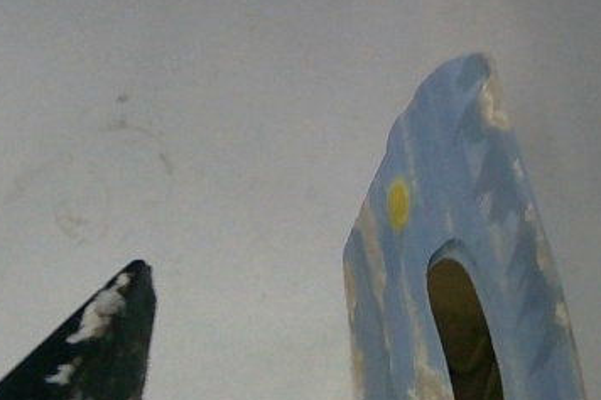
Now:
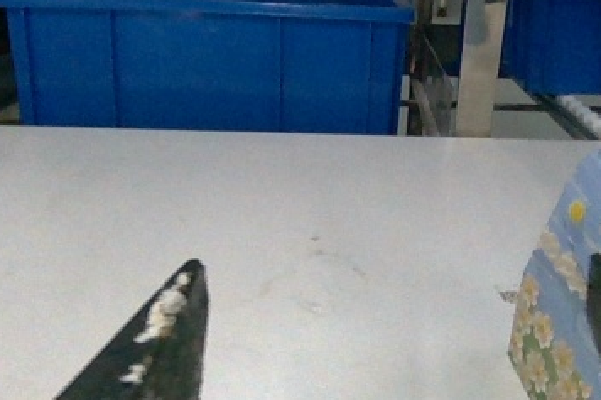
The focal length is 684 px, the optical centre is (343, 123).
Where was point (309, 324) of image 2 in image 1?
[56, 261]
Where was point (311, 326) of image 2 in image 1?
[57, 265]
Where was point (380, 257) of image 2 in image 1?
[209, 136]
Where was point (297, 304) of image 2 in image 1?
[52, 221]
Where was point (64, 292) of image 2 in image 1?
out of view
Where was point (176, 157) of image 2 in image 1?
out of view
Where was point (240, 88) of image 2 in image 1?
out of view
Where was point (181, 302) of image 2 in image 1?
on the gripper
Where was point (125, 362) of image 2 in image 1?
on the gripper
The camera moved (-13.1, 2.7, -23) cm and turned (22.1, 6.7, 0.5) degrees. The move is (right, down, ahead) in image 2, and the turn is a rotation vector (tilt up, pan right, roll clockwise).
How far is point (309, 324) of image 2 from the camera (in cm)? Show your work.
Same point in image 1: (56, 261)
Lens distortion: small
Without the rotation = (56, 261) rotated by (-22.1, -6.7, -0.5) degrees = (-106, 602)
Shift in x = -106 - 309 = -415 px
Pixels from centre = -106 - 343 = -449 px
Depth = (focal length * move right - pixels from centre * move ahead) / shift = (684 * (-13.1) - (-449) * (-23)) / (-415) = (-8960.4 - 10327) / (-415) = -19287.4 / (-415) = 46.5 cm
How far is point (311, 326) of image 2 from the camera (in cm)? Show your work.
Same point in image 1: (57, 265)
Lens distortion: small
Without the rotation = (57, 265) rotated by (-22.1, -6.7, -0.5) degrees = (-106, 608)
Shift in x = -106 - 311 = -417 px
Pixels from centre = -106 - 343 = -449 px
Depth = (focal length * move right - pixels from centre * move ahead) / shift = (684 * (-13.1) - (-449) * (-23)) / (-417) = (-8960.4 - 10327) / (-417) = -19287.4 / (-417) = 46.3 cm
